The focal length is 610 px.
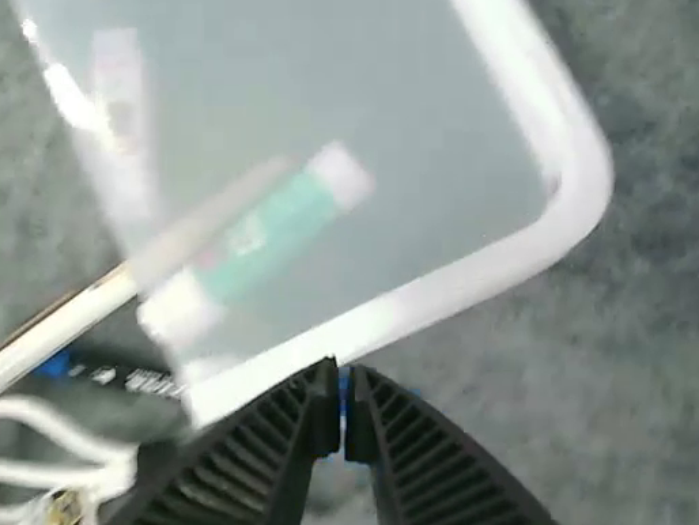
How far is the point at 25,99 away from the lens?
0.737 ft

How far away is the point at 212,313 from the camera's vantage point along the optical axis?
20.7 cm

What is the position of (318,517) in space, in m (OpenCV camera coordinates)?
(-0.010, 0.083, 0.199)

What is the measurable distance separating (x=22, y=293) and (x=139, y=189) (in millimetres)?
57

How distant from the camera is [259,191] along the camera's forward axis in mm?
205

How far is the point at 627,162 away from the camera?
0.181 metres

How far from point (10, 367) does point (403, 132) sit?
0.524 feet

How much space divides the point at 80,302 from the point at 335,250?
9.0cm

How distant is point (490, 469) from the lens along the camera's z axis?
9.5 cm

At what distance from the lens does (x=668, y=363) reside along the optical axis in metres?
0.177

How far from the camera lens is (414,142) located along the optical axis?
0.195m

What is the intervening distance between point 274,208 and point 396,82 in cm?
5.7

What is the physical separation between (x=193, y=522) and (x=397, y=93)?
0.147 m

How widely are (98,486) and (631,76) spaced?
21.8cm

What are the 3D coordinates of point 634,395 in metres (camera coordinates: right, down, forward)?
(0.085, 0.040, 0.178)

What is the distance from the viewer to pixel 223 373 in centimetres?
20.4

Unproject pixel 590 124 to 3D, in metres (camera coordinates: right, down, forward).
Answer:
(0.073, -0.042, 0.182)

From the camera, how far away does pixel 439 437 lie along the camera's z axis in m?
0.107
